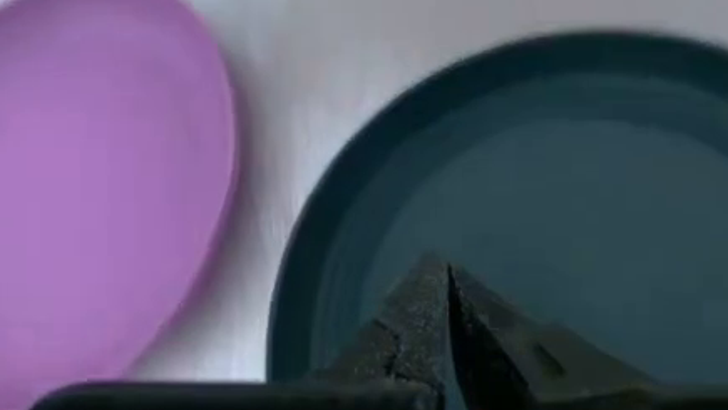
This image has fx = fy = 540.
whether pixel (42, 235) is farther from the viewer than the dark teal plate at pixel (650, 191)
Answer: Yes
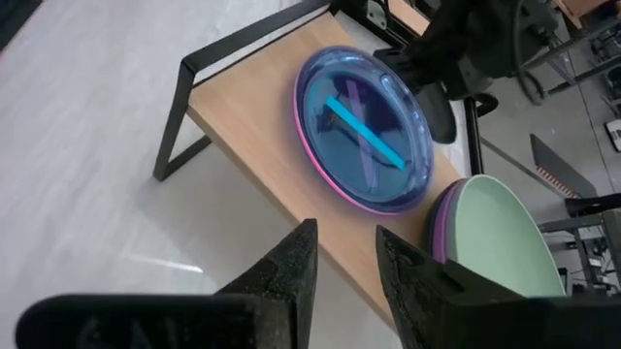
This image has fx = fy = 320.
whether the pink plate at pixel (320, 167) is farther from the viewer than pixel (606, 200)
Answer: No
